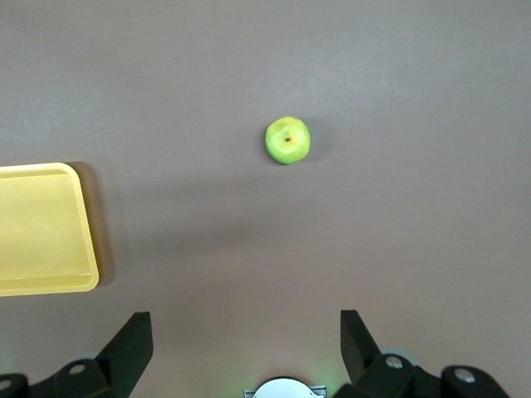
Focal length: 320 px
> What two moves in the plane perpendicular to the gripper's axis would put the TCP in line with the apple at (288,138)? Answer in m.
right 0.049 m and up 0.118 m
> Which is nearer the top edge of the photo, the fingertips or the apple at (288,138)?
the apple at (288,138)
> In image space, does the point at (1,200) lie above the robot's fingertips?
yes
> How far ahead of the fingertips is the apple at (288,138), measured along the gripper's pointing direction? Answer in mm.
382 mm
